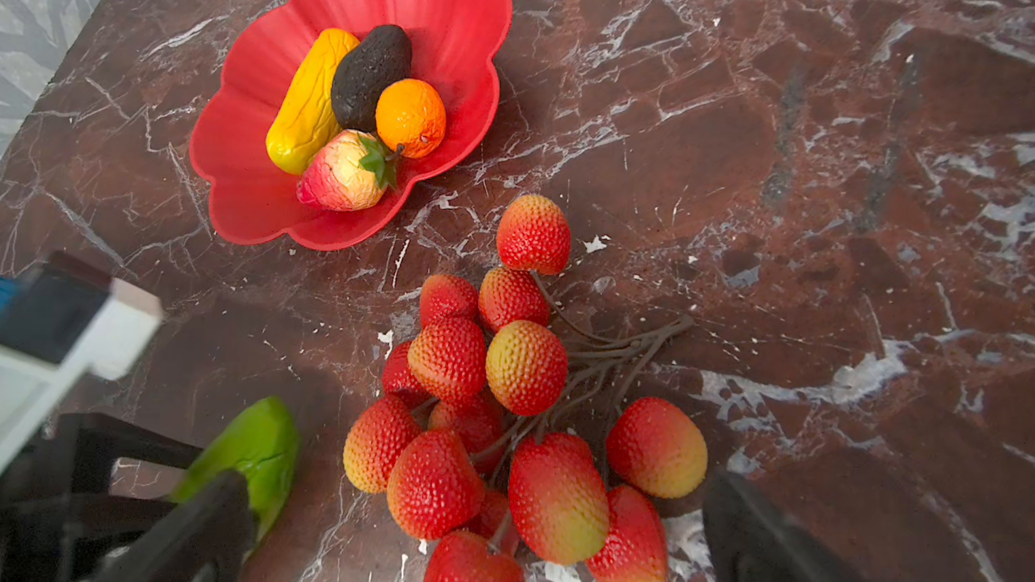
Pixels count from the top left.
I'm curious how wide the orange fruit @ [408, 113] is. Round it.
0.05 meters
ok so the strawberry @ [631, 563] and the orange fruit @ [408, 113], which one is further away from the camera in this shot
The orange fruit
